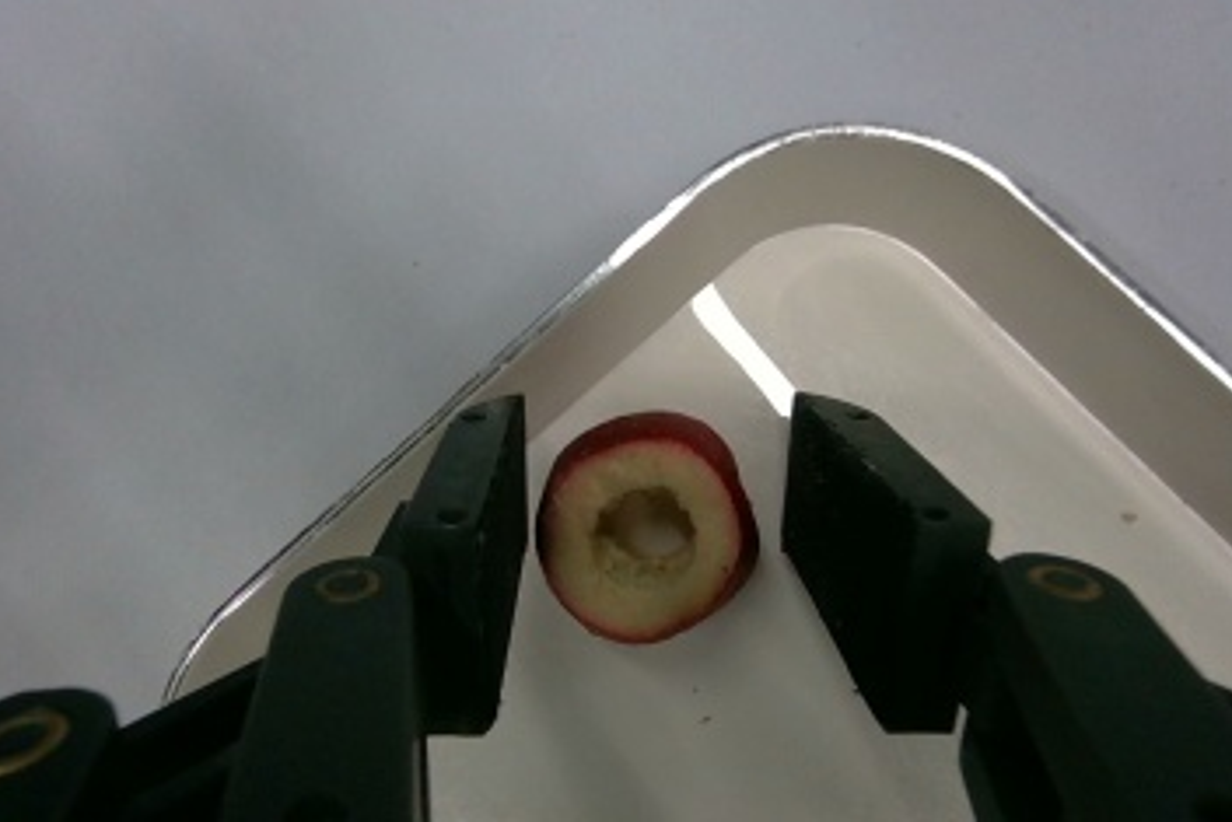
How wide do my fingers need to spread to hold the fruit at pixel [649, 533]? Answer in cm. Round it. roughly 3 centimeters
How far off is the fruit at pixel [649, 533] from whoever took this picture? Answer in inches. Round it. roughly 4 inches
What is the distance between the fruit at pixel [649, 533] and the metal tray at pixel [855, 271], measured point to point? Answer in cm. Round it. roughly 5 centimeters
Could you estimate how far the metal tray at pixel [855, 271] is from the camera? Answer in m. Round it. roughly 0.12 meters
